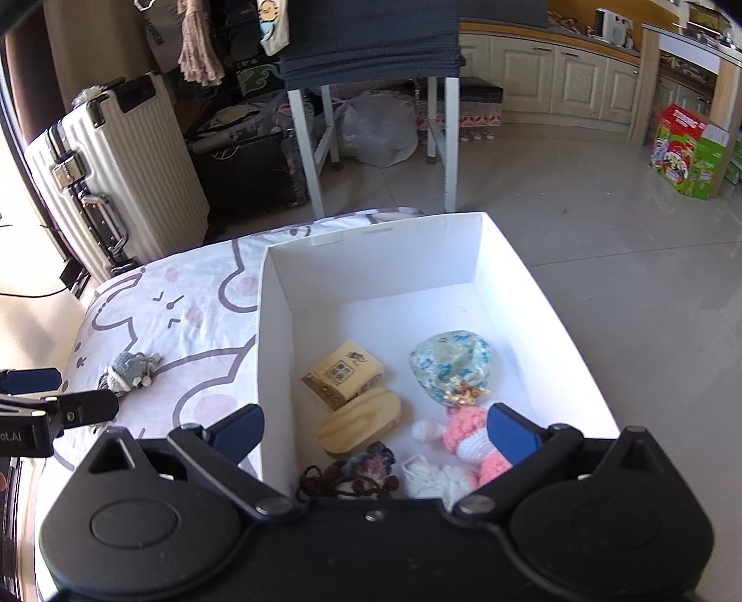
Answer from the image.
check: width of the yellow printed carton @ (x=346, y=373) < 10 cm?
yep
Of the pink-and-white crochet doll @ (x=464, y=438) and the yellow printed carton @ (x=346, y=373), which sits deeper in the scene?
yellow printed carton
Please compute the straight-line distance between the floral pouch @ (x=452, y=364) and the yellow printed carton @ (x=346, y=373). Use centimeters. Leave out the unit.
11.2
I'd like the distance from the camera to the floral pouch @ (x=452, y=364). Use centimeters. Leave out the unit.
35.1
